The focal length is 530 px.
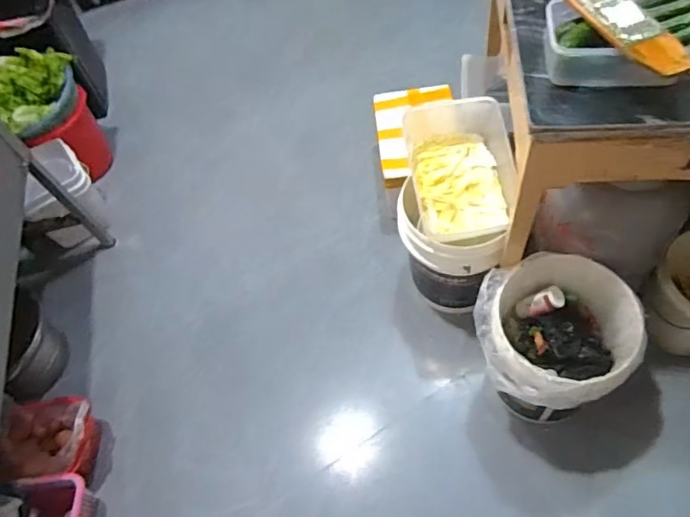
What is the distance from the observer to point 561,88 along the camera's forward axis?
886 millimetres

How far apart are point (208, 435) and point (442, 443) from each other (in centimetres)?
65.7

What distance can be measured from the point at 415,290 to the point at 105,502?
3.221 feet

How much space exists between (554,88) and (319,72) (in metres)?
1.67

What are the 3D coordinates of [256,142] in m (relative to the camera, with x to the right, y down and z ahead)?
(-0.340, -0.454, 2.126)

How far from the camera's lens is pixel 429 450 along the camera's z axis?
53.59 inches

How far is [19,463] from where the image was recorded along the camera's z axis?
142.8cm

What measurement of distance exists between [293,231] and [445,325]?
25.96 inches

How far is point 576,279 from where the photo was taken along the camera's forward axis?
1249mm

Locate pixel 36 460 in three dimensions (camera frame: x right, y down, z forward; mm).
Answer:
(-782, 519, 1442)

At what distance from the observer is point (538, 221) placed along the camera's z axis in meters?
1.25

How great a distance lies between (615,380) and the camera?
1.03 meters

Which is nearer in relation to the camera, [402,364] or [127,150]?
[402,364]

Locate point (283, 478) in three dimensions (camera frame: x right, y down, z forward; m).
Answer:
(-0.162, 0.598, 1.459)

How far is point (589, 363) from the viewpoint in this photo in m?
1.17

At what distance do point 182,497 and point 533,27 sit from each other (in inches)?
55.74

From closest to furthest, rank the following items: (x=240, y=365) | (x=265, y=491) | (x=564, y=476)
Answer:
1. (x=564, y=476)
2. (x=265, y=491)
3. (x=240, y=365)

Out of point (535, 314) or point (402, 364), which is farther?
point (402, 364)

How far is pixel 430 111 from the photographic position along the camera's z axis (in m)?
1.49

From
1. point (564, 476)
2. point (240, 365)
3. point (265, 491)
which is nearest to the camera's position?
point (564, 476)

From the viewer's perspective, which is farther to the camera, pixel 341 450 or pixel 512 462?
pixel 341 450

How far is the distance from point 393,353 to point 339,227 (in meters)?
0.51

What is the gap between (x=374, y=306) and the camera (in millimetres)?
1612
